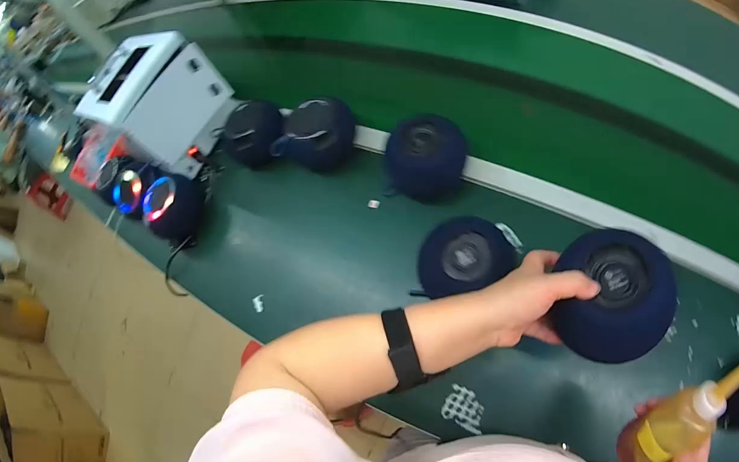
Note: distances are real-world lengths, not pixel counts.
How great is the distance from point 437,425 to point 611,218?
0.407 m

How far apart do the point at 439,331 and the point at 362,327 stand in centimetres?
6.5

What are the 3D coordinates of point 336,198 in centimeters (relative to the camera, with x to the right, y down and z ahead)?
(-5.8, -5.7, 65.3)

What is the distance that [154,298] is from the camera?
5.186 ft

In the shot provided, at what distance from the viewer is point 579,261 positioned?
0.301 metres

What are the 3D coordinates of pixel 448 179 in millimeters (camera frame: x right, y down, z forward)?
(123, -82, 573)

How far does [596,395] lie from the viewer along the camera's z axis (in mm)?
439

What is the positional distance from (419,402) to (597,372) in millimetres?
270

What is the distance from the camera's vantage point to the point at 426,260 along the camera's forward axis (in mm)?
498

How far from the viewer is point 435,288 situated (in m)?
0.487

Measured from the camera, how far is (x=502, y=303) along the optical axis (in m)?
0.283

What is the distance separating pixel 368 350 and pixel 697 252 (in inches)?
20.18

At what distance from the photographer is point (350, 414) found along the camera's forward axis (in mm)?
1245

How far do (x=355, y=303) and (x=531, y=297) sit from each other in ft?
1.154

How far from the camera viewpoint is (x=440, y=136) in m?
0.552

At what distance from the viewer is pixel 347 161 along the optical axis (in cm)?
64.8

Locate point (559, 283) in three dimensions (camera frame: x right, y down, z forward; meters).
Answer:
(0.158, 0.043, 0.279)
